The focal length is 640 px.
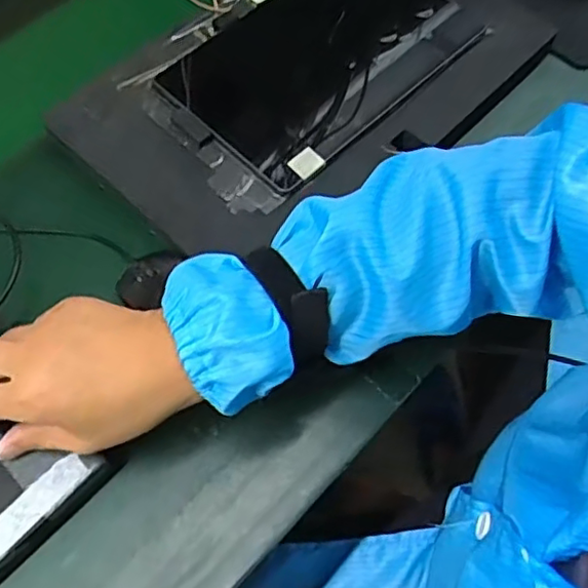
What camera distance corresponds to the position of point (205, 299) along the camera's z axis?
1.219ft

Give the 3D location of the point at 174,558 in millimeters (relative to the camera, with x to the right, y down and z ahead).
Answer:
(-78, 172, 420)

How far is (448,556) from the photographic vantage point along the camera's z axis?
0.461m

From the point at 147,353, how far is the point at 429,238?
6.95 inches

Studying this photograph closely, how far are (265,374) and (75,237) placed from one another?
24.4cm

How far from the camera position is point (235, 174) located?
51.9 centimetres

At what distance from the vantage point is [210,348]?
36.4 centimetres

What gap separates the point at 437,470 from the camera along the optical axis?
1039 mm

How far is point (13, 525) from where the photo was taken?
1.324 ft

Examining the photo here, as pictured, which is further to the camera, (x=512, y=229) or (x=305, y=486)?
(x=305, y=486)

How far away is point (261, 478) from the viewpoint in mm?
437

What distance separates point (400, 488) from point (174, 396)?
29.21 inches

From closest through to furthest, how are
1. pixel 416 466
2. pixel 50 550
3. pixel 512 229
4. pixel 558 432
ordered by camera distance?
pixel 512 229 → pixel 50 550 → pixel 558 432 → pixel 416 466

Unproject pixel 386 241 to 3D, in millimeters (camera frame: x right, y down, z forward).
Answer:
(53, -30, 370)

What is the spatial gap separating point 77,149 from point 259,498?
31.2 cm

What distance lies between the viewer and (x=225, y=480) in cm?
43.9

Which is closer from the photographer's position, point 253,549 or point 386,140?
point 253,549

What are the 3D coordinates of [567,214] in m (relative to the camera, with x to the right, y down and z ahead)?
(0.145, -0.042, 0.343)

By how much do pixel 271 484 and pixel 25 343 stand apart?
18.3cm

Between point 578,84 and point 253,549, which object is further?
point 578,84

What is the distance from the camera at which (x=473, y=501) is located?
0.469m

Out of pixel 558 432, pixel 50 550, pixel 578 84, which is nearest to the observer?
pixel 50 550

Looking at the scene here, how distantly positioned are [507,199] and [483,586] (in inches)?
9.23
